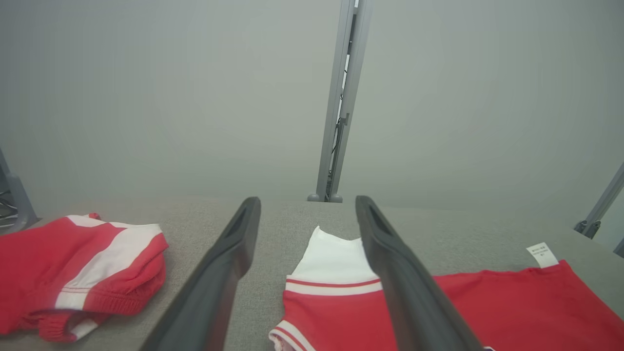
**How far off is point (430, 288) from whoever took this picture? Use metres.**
0.062 m.

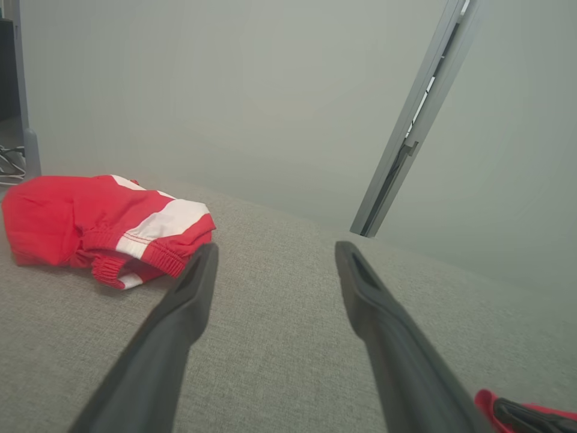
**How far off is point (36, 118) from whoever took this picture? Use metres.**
0.803 m.

